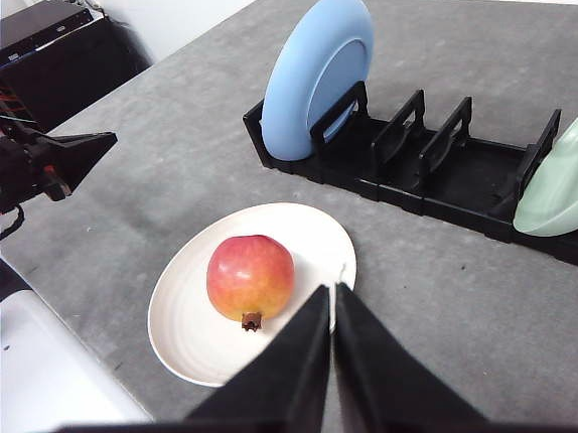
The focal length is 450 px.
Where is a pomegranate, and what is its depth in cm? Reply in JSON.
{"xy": [250, 278], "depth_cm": 37.7}
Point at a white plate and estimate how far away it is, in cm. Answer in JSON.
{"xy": [192, 336], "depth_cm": 41.4}
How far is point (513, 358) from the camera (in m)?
0.346
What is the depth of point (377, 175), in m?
0.484
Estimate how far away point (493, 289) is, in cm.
39.1
